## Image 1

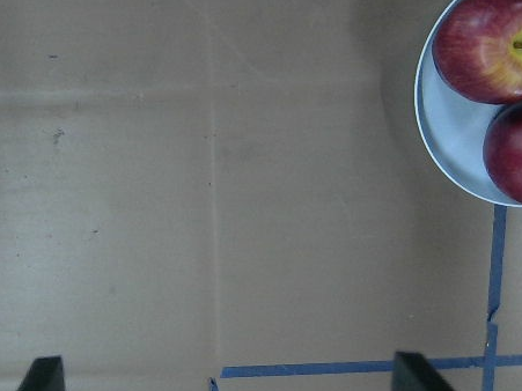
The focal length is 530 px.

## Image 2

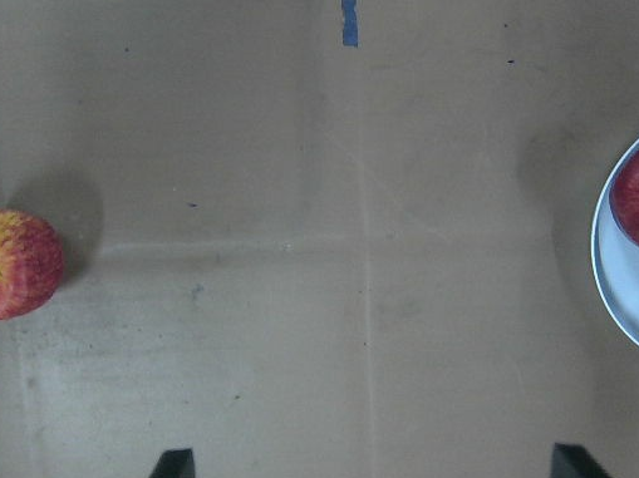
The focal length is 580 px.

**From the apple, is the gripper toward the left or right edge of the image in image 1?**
left

